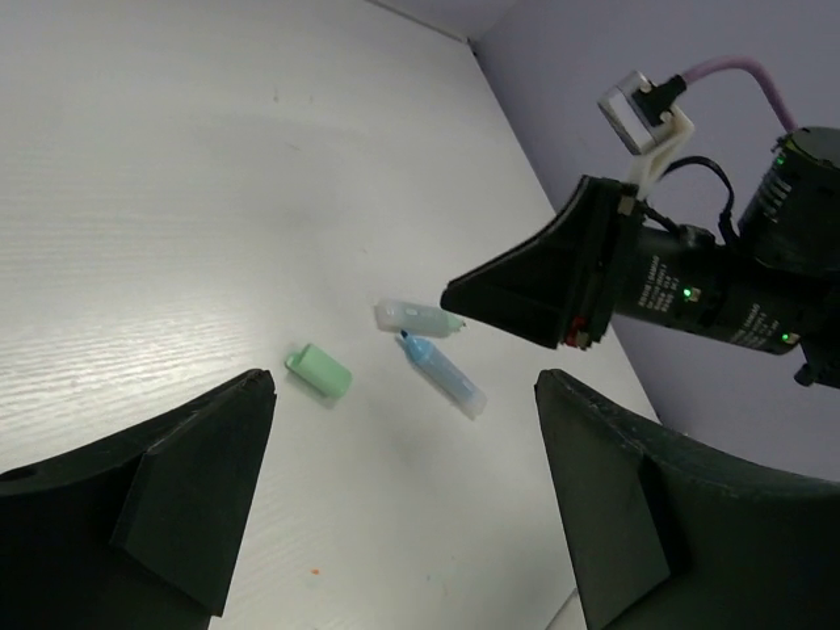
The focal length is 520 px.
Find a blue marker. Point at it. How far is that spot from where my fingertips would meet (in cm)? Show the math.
Where the fingertips would meet: pixel (403, 378), depth ≈ 14.9 cm
Blue marker: pixel (421, 351), depth ≈ 43.3 cm
Ahead = object depth − fingertip depth = 43.3 − 14.9 = 28.4 cm
Right of the fingertips ≈ 0.4 cm
Down from the fingertips ≈ 0.8 cm
Distance = √(ahead² + right² + down²) = √(28.4² + 0.4² + 0.8²) = 28.4 cm
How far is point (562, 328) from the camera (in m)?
0.29
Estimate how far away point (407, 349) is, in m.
0.44
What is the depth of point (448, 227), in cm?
55.9
